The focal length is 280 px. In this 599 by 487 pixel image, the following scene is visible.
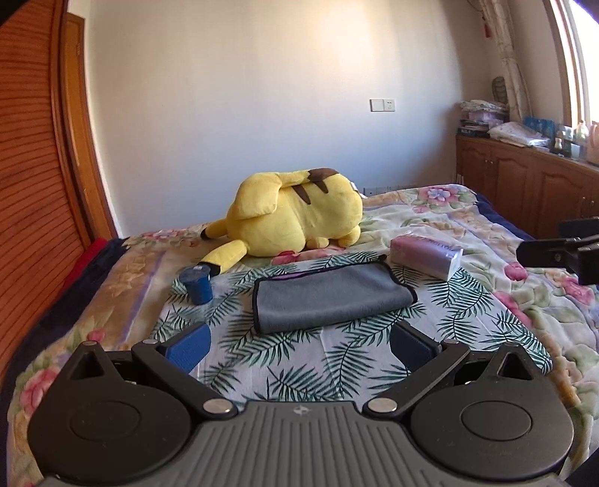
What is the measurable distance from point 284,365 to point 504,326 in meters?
0.376

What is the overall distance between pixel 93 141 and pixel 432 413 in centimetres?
201.6

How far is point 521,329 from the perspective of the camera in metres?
0.359

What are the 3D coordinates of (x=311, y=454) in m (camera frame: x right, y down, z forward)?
(0.002, 0.038, 0.045)

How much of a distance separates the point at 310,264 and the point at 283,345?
0.256 metres

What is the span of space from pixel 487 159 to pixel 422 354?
5.833 feet

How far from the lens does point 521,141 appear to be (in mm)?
1036

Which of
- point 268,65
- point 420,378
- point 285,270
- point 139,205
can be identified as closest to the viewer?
point 420,378

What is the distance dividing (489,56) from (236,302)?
2.357 meters

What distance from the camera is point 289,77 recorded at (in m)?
1.377

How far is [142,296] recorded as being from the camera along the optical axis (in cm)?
58.5

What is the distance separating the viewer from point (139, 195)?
1.565m

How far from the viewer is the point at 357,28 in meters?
1.255

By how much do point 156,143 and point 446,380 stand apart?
181.5 centimetres

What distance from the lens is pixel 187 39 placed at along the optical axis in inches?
45.67

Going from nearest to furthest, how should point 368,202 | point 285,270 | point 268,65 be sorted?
point 285,270, point 368,202, point 268,65

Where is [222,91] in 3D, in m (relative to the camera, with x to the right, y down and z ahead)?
(-0.464, -0.976, 1.362)

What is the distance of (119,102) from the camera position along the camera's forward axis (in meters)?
1.256

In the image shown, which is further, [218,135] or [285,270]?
[218,135]

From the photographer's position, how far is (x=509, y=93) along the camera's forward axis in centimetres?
114.5

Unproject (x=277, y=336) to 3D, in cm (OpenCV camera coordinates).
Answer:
(-3.9, 12.4, 43.6)

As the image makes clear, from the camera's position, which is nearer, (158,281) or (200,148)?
(158,281)

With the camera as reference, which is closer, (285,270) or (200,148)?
(285,270)
